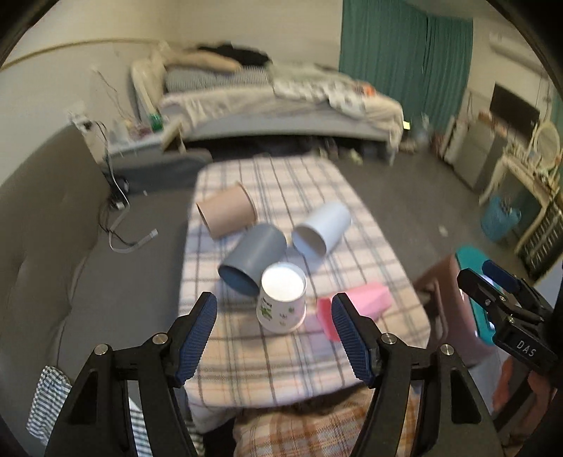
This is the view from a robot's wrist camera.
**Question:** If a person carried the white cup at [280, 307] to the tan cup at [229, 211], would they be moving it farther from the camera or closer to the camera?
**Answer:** farther

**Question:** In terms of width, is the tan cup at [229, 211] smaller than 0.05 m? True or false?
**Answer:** false

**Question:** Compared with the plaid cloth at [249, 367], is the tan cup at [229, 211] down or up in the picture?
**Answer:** up

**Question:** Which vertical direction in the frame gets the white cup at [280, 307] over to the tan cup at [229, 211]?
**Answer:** up

